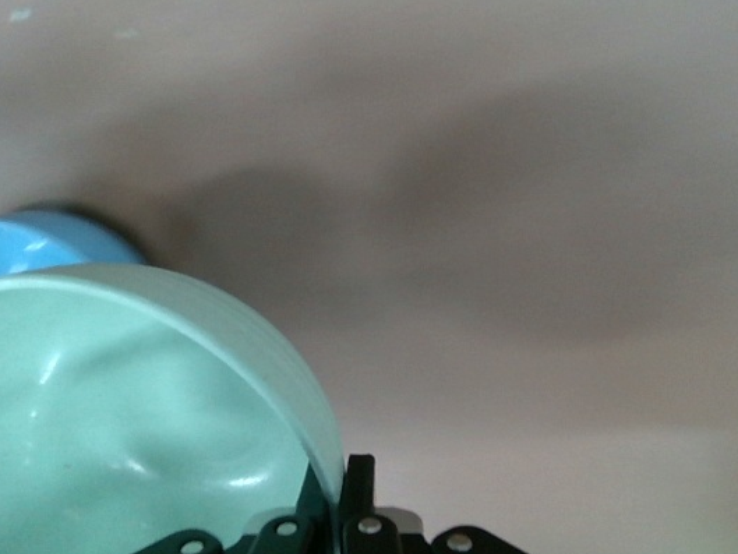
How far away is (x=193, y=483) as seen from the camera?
0.620 ft

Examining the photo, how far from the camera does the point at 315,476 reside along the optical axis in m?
0.140

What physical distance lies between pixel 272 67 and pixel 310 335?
156 millimetres

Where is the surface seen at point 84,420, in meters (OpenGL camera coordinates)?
(-0.094, -0.048, -0.178)

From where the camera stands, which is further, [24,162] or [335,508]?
[24,162]

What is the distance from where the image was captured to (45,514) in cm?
16.7

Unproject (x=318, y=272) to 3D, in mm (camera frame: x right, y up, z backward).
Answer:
(-28, 2, -307)

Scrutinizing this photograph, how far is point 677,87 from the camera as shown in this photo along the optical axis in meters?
0.217

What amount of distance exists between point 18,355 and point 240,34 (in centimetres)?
16.7

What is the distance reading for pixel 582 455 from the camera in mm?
329

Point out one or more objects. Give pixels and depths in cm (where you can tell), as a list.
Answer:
- green bowl (109,424): 18.2 cm
- blue bowl (11,250)

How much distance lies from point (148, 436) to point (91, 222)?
0.588ft

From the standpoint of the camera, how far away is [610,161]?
0.780 ft

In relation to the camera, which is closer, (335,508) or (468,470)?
(335,508)

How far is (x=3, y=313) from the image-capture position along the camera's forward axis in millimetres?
149

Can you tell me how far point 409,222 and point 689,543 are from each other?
287 mm

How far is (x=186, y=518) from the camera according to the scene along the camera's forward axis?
0.605 feet

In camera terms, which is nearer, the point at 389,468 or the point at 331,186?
the point at 331,186
